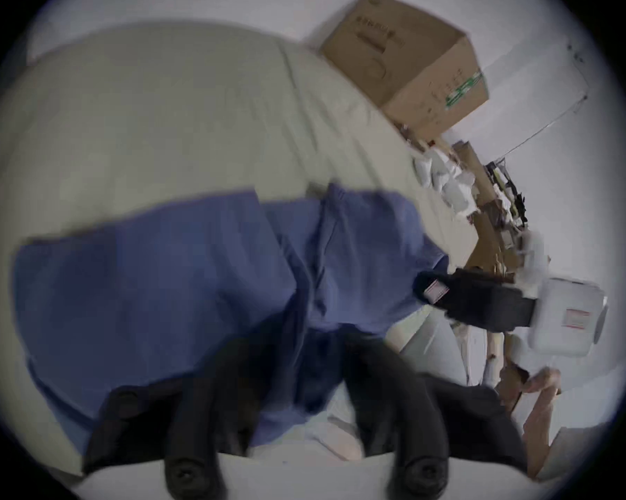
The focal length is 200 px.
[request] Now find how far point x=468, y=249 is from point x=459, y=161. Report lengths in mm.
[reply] Roughly 920 millimetres
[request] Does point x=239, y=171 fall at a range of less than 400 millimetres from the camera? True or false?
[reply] True
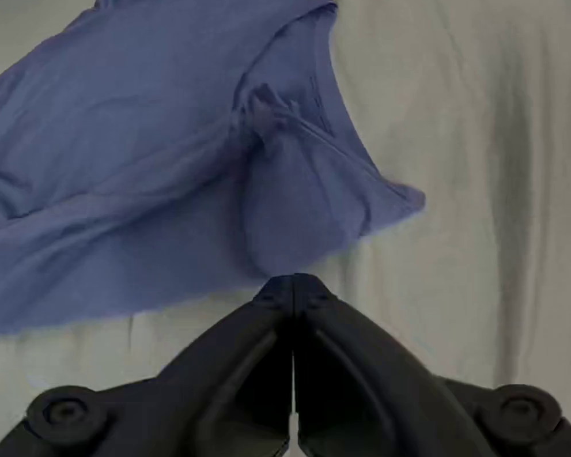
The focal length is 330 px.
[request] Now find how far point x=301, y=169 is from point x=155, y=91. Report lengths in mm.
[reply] Roughly 151 millimetres
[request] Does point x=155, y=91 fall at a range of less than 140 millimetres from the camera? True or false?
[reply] False
